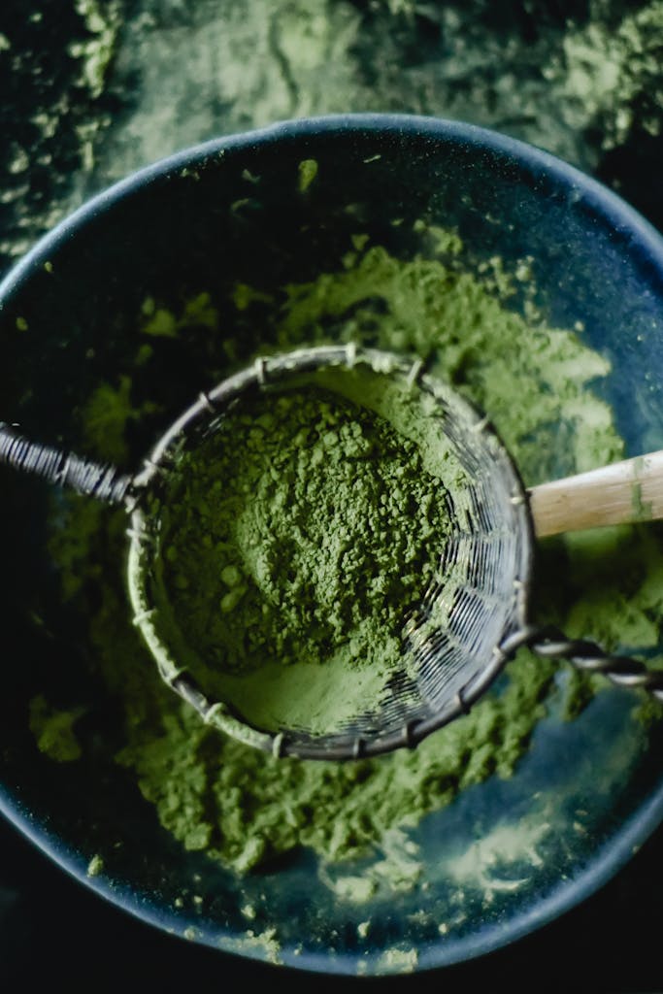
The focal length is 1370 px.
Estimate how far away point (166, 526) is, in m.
0.24
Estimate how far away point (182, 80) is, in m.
0.26
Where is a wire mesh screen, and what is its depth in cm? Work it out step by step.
Position in the image: (443, 604)
Edge pixels: (129, 577), (529, 571)
Span in pixels = sqrt((529 - 129)^2 + (577 - 571)^2) = 400 px
Physical span ≈ 6.8 cm
Distance from the camera = focal length * physical span / span in pixels = 1370 * 6.8 / 400 = 23.3 cm
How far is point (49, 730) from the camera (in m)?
0.24
